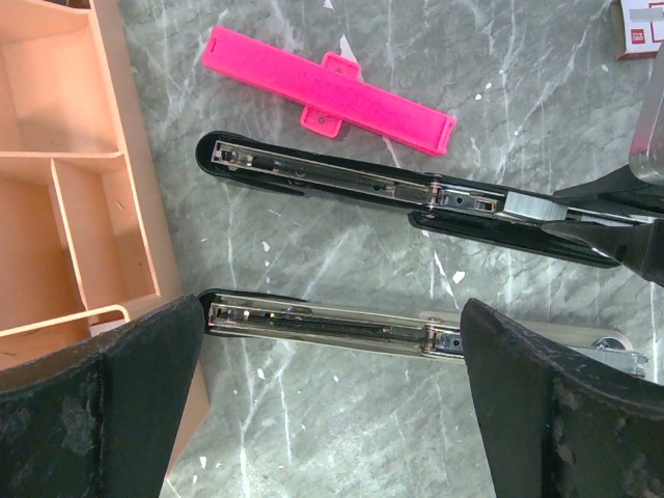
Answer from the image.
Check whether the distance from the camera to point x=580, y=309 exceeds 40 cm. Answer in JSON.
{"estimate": false}
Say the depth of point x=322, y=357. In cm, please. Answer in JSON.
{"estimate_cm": 29.3}
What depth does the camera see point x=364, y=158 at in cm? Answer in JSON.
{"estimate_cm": 29.5}
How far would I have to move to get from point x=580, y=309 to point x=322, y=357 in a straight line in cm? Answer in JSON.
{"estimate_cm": 18.0}
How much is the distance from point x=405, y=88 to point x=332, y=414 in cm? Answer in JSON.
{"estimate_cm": 22.0}
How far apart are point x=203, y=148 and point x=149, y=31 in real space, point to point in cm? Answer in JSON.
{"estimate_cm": 9.1}
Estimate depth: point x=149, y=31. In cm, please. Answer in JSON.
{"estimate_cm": 29.0}
